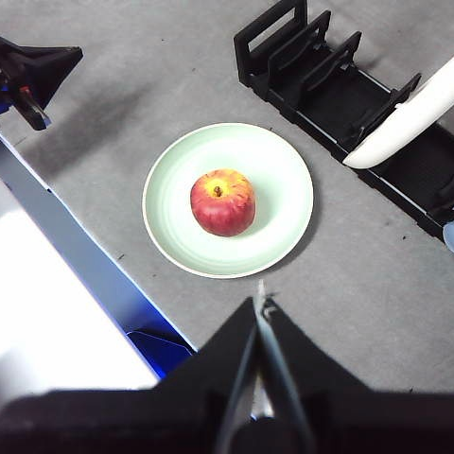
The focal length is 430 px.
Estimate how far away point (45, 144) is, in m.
0.56
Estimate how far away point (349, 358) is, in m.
0.45
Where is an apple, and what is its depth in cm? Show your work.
Position in the image: (221, 196)
Opposite edges: (222, 168), (222, 235)
Size in the image = 235 − 168 = 67 px
Physical size ≈ 7.4 cm
Depth = focal length × physical size ÷ size in the image = 430 × 7.4 ÷ 67 = 47.5 cm
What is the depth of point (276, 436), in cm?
7.7
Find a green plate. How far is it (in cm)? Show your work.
Position in the image: (247, 148)
Opposite edges: (143, 200), (312, 200)
Size in the image = 312 − 143 = 169 px
Physical size ≈ 19.8 cm
Depth = focal length × physical size ÷ size in the image = 430 × 19.8 ÷ 169 = 50.4 cm
